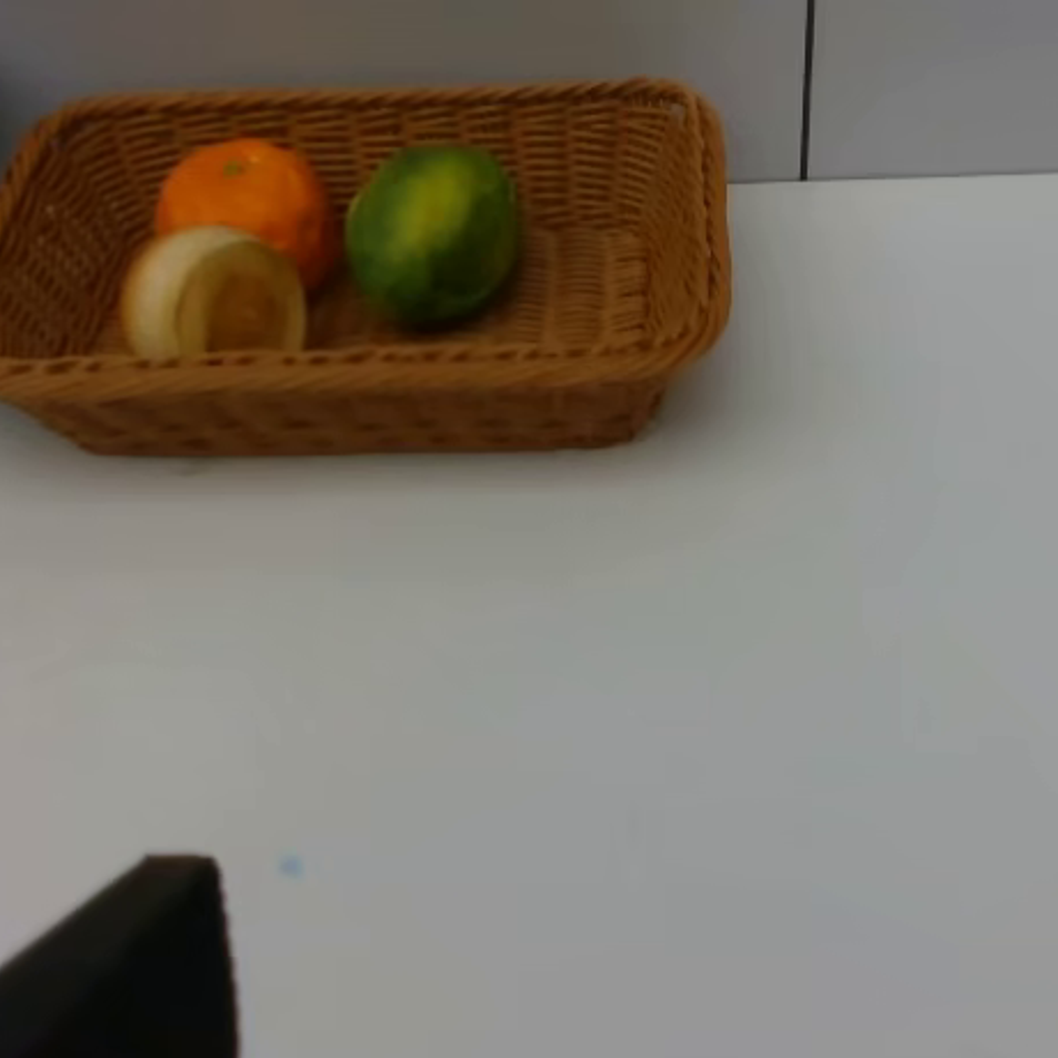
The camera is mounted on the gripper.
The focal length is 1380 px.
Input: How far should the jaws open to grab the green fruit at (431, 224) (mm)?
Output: 72 mm or so.
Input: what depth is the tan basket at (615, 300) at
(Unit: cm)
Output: Approximately 60.9 cm.
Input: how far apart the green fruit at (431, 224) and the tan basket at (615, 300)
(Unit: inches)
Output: ~3.6 in
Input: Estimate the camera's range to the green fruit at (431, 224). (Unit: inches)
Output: The green fruit at (431, 224) sits about 22.0 in away.
